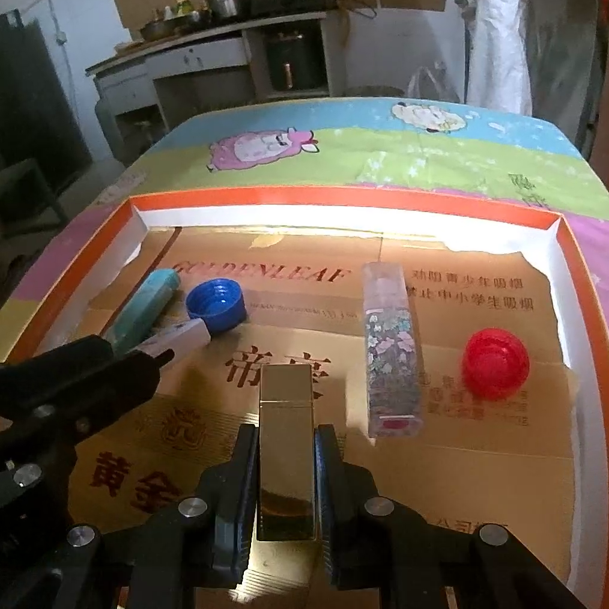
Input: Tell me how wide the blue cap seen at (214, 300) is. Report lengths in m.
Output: Approximately 0.029 m.
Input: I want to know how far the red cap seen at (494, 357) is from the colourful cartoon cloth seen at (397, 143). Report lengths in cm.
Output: Best guess: 25.2 cm.
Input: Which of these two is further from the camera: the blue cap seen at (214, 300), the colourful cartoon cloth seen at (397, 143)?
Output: The colourful cartoon cloth is further.
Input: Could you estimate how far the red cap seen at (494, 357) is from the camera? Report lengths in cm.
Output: It's 14.3 cm away.
